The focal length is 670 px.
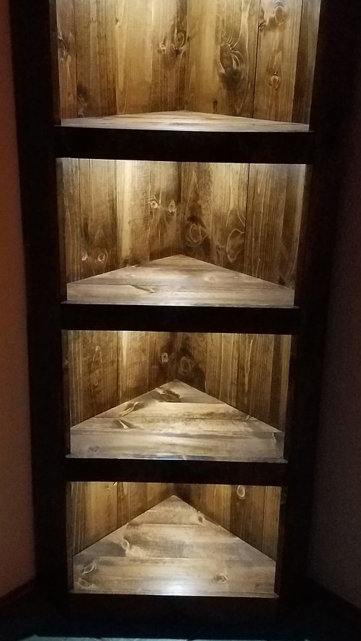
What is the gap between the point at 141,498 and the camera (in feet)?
6.91

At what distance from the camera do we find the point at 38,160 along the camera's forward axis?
1465 mm

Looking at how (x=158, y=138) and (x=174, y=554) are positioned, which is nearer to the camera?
(x=158, y=138)

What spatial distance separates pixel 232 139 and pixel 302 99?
231 millimetres

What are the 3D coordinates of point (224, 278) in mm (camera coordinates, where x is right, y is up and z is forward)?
(115, 110, 1747)

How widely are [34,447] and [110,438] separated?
202 mm

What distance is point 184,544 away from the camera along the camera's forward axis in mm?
2000

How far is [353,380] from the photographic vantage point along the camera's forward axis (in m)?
1.71

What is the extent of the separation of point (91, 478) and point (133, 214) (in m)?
0.69

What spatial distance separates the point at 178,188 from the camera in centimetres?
185

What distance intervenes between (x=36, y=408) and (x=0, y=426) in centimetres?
11

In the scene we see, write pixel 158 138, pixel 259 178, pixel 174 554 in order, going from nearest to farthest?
pixel 158 138 < pixel 259 178 < pixel 174 554

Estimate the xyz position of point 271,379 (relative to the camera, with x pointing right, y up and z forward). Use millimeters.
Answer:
(244, -157, 1809)

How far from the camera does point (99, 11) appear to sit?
4.98 ft

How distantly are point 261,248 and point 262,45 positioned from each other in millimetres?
494

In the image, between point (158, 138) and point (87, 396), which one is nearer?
point (158, 138)

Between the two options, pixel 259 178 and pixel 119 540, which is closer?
pixel 259 178

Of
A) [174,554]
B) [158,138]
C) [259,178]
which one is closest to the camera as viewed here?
[158,138]

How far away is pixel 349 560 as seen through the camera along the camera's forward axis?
1.86m

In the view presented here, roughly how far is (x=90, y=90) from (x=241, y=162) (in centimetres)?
42

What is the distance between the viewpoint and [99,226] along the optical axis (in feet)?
5.55

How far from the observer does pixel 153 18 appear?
163 cm

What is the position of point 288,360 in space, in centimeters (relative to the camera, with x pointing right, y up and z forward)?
(27, -10, 170)
